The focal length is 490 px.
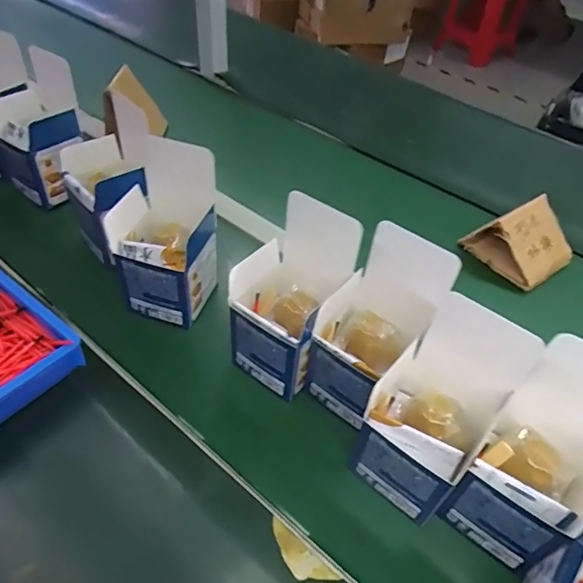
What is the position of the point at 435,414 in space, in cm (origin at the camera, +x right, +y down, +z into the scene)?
(11.5, 9.8, 39.0)

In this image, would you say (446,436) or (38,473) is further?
(38,473)

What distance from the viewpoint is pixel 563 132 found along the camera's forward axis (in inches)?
75.61

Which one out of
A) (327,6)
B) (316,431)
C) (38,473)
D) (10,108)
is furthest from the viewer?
(327,6)

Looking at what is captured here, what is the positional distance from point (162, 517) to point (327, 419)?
0.18 m

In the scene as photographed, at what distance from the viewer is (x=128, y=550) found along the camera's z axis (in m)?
0.41

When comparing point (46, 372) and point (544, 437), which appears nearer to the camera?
point (544, 437)

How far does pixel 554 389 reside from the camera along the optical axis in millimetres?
375

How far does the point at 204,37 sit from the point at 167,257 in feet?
2.38

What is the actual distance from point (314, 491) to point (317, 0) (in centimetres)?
234.7

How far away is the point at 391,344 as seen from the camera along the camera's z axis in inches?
17.85

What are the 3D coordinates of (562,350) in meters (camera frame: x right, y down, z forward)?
(0.198, 0.043, 0.355)

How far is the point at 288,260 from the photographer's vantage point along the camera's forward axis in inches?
20.33

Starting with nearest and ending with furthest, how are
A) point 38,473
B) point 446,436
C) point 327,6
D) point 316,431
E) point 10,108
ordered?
1. point 446,436
2. point 38,473
3. point 316,431
4. point 10,108
5. point 327,6

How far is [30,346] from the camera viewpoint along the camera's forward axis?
471 mm

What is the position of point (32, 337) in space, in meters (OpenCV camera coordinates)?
(-0.252, 0.045, 0.475)

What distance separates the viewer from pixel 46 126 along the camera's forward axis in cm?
61.1

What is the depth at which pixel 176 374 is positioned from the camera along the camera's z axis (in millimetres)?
586

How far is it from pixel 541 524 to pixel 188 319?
1.248ft

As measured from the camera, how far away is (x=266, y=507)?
42.4 centimetres

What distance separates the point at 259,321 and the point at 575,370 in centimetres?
25.7

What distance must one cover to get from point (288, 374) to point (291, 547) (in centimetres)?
14.7

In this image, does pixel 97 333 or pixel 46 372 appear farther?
pixel 97 333
